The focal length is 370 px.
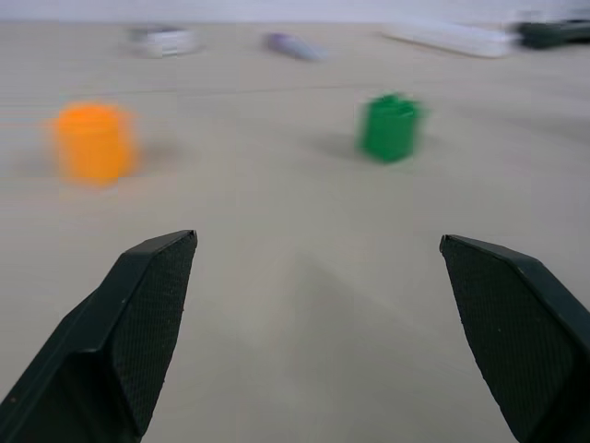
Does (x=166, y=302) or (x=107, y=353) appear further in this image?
(x=166, y=302)

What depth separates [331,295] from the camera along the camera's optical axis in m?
0.15

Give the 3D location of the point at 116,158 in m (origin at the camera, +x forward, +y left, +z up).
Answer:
(0.221, 0.109, 0.040)

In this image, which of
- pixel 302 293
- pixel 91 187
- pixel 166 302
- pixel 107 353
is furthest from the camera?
pixel 91 187

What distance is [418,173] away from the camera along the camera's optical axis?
0.810 ft

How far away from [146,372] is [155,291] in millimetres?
15

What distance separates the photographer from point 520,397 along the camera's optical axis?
6.7cm

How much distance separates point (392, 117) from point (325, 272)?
13.9cm

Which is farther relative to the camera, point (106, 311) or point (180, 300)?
point (180, 300)

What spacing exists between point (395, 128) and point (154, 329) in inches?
8.84

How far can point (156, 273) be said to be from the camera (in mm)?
73

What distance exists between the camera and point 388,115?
0.25 metres

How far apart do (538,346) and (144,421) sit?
7.3cm

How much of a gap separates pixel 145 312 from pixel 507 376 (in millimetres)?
71

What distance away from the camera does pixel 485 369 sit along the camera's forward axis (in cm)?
7.8

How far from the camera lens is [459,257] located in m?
0.09

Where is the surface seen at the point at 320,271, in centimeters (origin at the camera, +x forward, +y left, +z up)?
(16.4, -1.1, -2.2)

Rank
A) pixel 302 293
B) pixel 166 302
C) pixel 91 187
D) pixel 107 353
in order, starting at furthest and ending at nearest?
pixel 91 187 → pixel 302 293 → pixel 166 302 → pixel 107 353

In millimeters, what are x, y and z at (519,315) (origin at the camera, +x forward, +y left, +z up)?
(69, -43, -18)

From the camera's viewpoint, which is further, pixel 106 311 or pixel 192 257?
pixel 192 257

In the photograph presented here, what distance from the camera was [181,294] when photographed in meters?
0.09

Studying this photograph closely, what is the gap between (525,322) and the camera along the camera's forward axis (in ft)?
0.22

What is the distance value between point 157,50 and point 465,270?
52.1 centimetres
